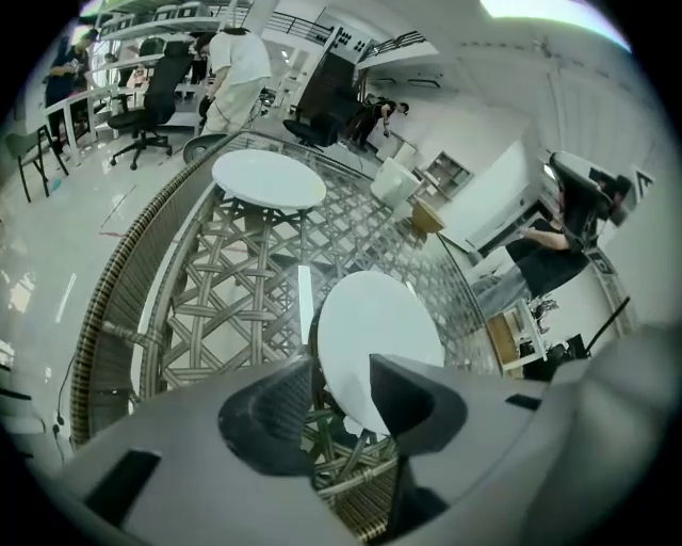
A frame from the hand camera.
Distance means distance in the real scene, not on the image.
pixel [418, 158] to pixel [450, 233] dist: 1.87 metres
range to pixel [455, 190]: 2.26 metres
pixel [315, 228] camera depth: 0.20 metres
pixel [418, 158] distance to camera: 3.00 metres
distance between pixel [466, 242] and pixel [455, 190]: 1.90 metres
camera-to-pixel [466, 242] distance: 3.52 metres
